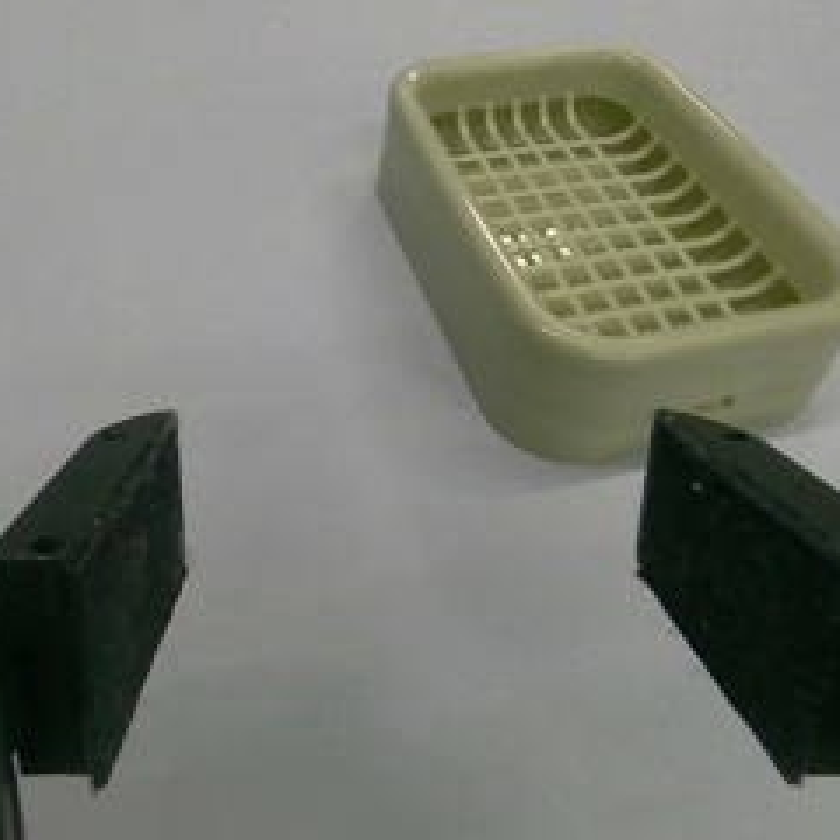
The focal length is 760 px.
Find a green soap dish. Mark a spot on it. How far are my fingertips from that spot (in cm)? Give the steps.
Where the fingertips would meet: pixel (397, 470), depth ≈ 11.4 cm
Green soap dish: pixel (645, 281), depth ≈ 18.2 cm
Forward = object depth - fingertip depth = 18.2 - 11.4 = 6.8 cm
Right of the fingertips ≈ 6.6 cm
Down from the fingertips ≈ -4.1 cm
Total distance = sqrt(forward^2 + right^2 + down^2) = sqrt(6.8^2 + 6.6^2 + (-4.1)^2) = 10.3 cm
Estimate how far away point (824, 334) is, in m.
0.157
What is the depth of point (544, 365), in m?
0.152
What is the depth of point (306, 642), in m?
0.146
